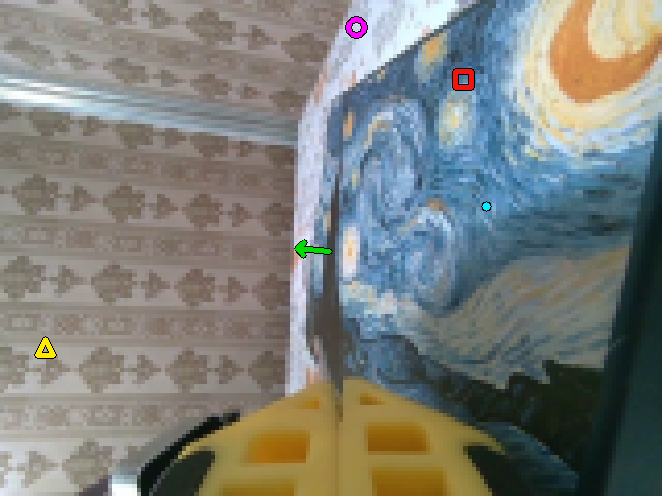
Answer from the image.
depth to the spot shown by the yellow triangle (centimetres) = 63.4
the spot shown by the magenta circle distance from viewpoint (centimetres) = 43.7
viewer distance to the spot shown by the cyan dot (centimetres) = 10.9
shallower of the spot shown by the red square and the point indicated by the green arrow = spot shown by the red square
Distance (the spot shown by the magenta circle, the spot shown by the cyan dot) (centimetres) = 40.1
